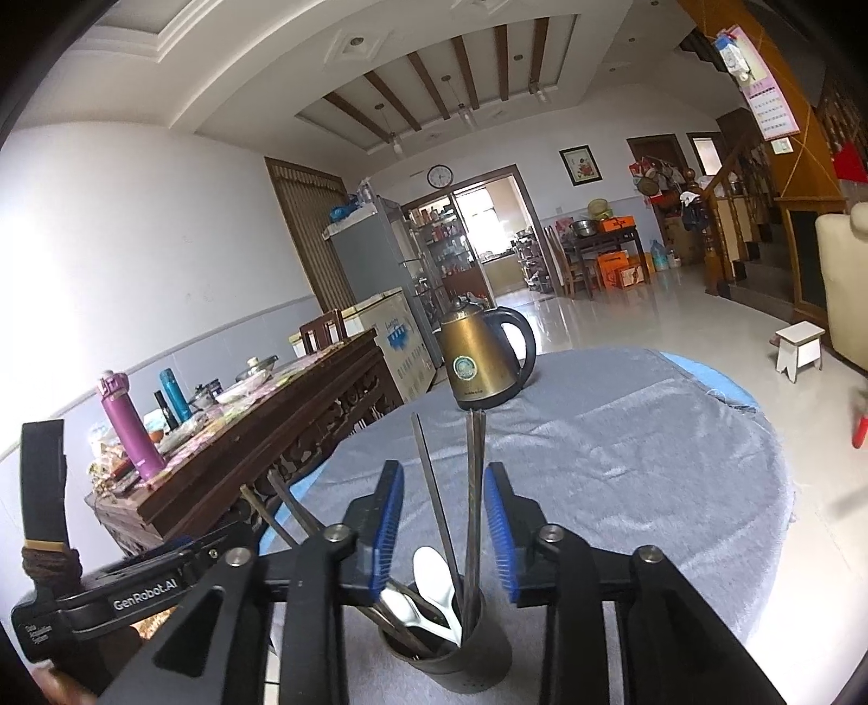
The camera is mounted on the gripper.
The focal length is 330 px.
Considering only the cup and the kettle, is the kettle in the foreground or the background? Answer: the background
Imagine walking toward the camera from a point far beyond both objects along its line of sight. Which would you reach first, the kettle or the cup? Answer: the kettle
